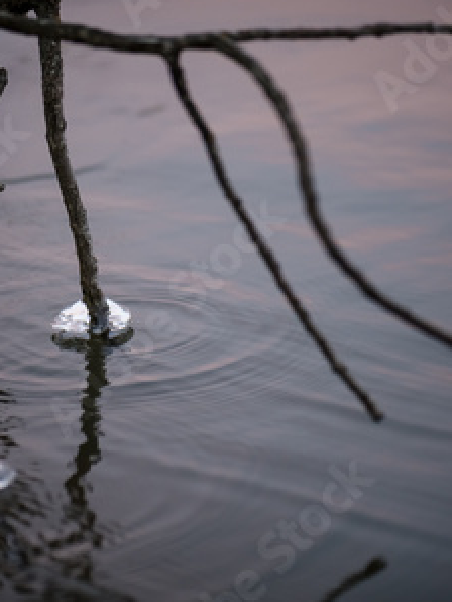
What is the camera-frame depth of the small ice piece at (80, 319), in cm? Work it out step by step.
Edge pixels: (53, 320), (131, 317)
Actual span parallel to the image plane ≈ 24.2 cm
Span in pixels = √((131 − 53)² + (320 − 317)²) = 78 px
Focal length ≈ 960 px
Distance = focal length × actual span ÷ span in pixels = 960 × 24.2 ÷ 78 = 297.8 cm
